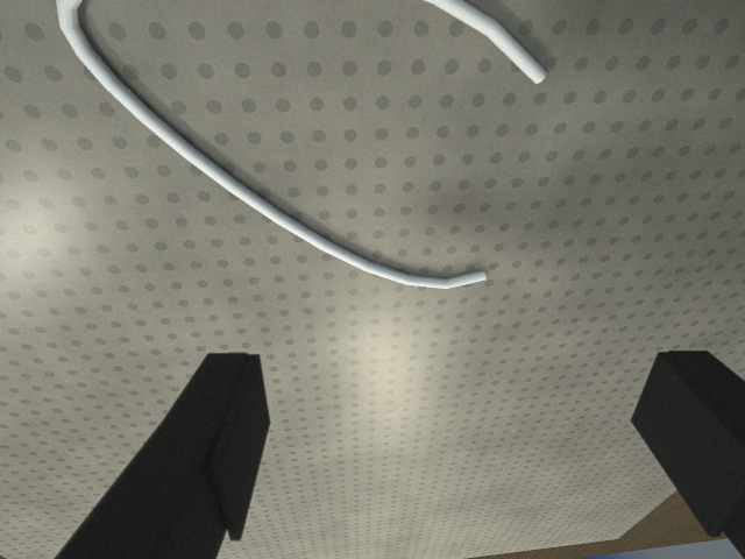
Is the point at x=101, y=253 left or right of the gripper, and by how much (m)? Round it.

left 0.15

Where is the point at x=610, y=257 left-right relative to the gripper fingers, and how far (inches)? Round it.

right 5

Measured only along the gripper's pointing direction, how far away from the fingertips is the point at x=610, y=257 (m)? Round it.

0.15

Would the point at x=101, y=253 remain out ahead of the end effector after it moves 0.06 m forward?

yep

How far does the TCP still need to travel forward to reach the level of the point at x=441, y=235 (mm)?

136

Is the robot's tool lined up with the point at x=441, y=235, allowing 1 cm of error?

nope

